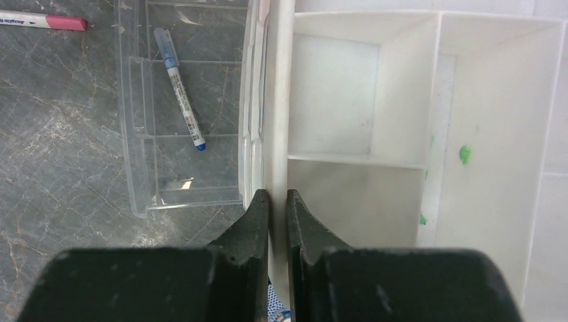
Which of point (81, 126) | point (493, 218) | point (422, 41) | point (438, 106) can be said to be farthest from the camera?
point (81, 126)

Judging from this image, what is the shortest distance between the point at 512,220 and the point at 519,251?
23mm

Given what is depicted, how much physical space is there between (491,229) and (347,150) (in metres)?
0.130

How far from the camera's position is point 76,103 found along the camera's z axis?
0.306m

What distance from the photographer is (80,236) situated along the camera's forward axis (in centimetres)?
31.9

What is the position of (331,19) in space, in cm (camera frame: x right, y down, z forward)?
(3.5, -10.2, 20.5)

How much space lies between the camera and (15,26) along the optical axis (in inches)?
11.31

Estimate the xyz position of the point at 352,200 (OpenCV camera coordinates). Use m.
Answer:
(0.056, 0.031, 0.232)

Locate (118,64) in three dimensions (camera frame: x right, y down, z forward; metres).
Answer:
(-0.178, -0.106, 0.311)

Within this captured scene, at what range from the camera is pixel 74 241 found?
319mm

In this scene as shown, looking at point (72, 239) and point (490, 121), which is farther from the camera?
point (72, 239)

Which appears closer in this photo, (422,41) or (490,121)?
(422,41)

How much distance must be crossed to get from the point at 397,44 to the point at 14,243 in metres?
0.423

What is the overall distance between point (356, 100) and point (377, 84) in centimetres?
2.3

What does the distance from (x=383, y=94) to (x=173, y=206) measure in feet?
0.841

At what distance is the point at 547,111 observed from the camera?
0.200 meters

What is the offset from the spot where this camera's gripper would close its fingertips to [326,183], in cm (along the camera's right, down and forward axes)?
(3.6, 0.0, 7.7)

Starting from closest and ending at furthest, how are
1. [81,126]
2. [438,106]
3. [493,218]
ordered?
[493,218] → [438,106] → [81,126]

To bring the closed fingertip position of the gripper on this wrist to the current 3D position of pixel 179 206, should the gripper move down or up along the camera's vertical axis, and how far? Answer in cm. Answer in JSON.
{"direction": "down", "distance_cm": 3.6}

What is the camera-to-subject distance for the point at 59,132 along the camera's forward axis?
12.00 inches

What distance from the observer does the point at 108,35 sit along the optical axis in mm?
306

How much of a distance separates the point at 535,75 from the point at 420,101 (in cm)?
8.5

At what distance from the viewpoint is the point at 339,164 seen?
227 mm

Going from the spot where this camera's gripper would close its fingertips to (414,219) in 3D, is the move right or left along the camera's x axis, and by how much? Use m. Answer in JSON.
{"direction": "right", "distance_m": 0.096}

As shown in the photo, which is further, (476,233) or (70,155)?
(70,155)

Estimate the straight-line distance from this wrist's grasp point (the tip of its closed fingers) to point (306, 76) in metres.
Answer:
0.119

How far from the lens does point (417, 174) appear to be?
20.5 centimetres
